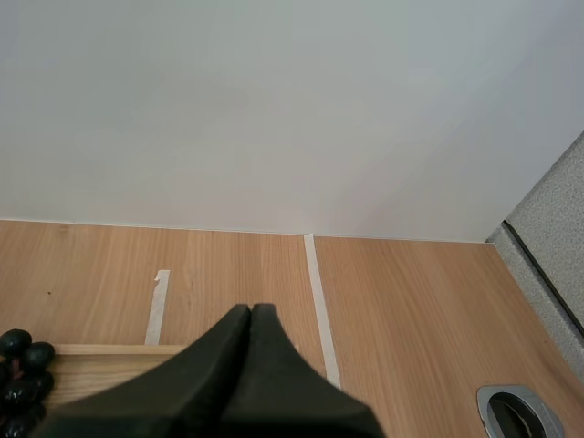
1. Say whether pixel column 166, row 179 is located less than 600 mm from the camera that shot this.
yes
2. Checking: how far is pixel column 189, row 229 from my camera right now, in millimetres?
415 mm
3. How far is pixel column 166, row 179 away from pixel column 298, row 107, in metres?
0.154 m
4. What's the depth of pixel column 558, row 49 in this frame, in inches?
11.8 in
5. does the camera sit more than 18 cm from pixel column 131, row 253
yes
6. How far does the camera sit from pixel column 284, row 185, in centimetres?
38.2 cm
